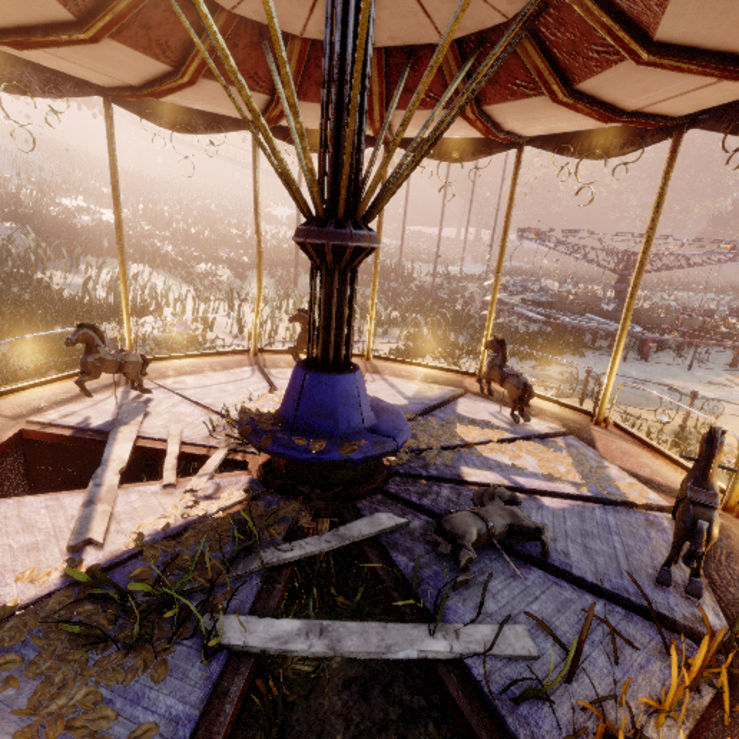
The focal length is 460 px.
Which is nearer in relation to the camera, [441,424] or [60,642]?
[60,642]

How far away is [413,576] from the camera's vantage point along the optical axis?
305 cm

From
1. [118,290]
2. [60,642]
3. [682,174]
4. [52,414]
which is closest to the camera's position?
[60,642]

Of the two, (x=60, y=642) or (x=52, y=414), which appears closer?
(x=60, y=642)

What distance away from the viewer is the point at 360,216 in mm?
3638

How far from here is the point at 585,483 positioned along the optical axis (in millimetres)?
4542

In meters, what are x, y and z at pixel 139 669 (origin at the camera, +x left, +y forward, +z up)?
(1.18, 2.20, -1.54)

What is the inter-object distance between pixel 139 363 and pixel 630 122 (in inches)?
231

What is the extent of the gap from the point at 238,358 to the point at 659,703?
6.56 metres

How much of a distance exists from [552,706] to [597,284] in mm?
41402

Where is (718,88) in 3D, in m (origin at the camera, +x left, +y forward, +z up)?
(-2.74, 3.86, 2.20)

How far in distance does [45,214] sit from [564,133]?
2869 centimetres

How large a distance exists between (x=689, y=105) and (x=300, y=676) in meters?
5.66

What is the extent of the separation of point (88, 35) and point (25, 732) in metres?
4.64

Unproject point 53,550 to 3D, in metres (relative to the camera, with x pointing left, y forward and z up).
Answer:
(2.16, 2.98, -1.24)

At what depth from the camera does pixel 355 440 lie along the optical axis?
3.86m

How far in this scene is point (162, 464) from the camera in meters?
6.79

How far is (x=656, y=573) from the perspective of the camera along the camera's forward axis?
3324 millimetres

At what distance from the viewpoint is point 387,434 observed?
158 inches

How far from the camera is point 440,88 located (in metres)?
5.03

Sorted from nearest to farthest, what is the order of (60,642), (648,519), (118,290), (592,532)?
(60,642) → (592,532) → (648,519) → (118,290)

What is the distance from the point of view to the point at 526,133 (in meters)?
5.95

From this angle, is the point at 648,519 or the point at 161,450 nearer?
the point at 648,519
